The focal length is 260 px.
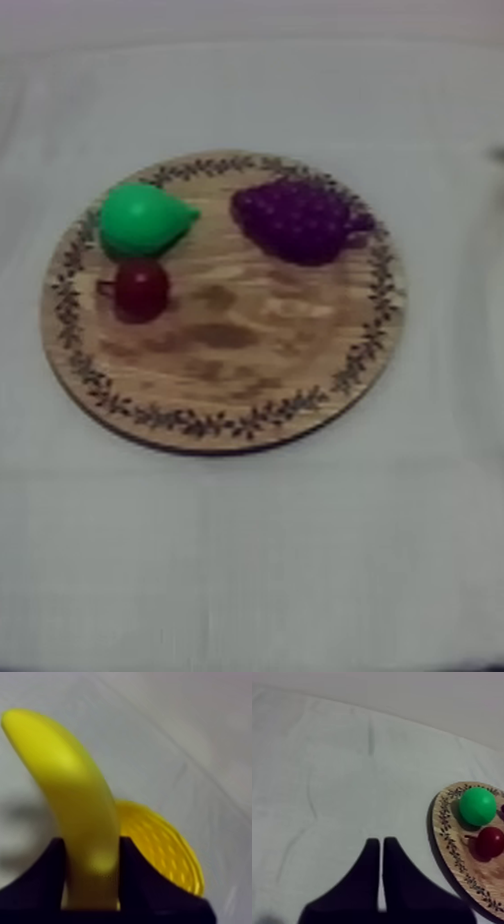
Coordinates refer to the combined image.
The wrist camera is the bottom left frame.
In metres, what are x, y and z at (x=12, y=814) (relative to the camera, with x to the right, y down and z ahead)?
(-0.148, 0.023, 0.319)

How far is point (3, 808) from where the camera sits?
316 mm

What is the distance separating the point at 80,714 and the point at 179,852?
0.25 m

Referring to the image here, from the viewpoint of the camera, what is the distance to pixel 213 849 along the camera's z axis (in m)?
0.43

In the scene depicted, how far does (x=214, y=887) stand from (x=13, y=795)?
1.169ft

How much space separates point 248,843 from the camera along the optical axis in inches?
18.39

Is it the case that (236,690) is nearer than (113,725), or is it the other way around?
(236,690)

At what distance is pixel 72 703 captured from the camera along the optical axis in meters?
0.38

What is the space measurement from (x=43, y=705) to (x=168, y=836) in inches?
10.34

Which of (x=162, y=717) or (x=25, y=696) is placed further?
(x=162, y=717)

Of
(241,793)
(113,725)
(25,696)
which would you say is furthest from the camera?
(241,793)

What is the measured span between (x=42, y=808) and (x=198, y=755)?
27.4cm

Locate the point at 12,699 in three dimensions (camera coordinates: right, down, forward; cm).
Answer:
(-16.8, -15.1, 34.7)

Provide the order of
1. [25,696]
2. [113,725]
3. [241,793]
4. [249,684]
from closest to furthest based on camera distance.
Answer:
[249,684] → [25,696] → [113,725] → [241,793]

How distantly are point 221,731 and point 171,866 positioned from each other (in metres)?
0.22

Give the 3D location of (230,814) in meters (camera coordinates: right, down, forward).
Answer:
(0.197, 0.030, 0.460)

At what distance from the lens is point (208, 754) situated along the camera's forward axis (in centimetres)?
42.6

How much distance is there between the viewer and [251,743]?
36.7 centimetres

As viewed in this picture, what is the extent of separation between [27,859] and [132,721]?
10.61 inches

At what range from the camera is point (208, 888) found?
41.4cm

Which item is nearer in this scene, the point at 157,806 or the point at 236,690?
the point at 236,690

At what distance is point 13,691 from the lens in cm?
35.0

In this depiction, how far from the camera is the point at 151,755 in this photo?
0.42 m
